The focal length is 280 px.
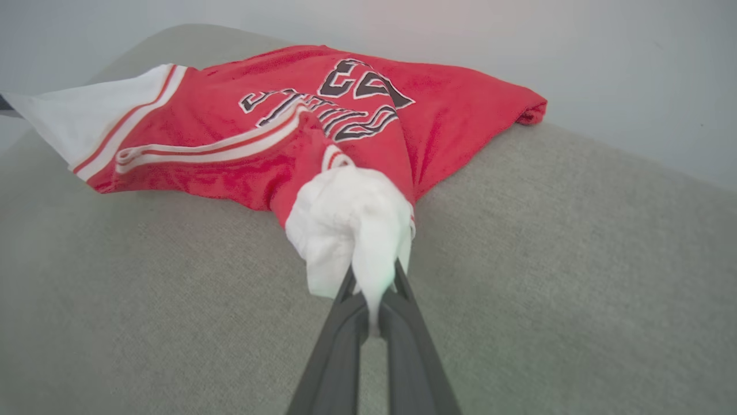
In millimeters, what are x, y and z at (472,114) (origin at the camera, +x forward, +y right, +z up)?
(250, 93, 82)

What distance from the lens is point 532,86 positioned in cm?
38.0

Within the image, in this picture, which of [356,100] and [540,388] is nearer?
[540,388]

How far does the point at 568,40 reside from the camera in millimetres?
317

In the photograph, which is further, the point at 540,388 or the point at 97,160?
the point at 97,160

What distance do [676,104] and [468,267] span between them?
1.104 ft

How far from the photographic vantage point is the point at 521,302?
185mm

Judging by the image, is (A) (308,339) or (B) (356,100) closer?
(A) (308,339)

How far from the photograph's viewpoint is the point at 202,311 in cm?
20.9

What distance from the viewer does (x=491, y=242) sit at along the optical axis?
0.679 ft

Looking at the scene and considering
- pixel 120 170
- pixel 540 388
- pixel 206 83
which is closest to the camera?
pixel 540 388

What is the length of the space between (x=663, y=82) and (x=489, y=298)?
13.05 inches

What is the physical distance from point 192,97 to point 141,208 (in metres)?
0.12

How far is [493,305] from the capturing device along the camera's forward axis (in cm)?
18.6

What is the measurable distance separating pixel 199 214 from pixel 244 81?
14.1 cm

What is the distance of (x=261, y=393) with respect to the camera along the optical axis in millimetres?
179

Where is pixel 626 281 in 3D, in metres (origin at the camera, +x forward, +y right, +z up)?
(0.186, 0.174, -0.050)

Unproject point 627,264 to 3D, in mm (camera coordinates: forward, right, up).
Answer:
(191, 180, -40)

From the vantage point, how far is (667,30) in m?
0.26

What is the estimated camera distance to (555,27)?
315 mm

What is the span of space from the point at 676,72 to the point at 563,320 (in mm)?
313

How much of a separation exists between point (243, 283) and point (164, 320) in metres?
0.07

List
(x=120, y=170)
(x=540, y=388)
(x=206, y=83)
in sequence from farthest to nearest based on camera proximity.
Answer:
(x=206, y=83) → (x=120, y=170) → (x=540, y=388)
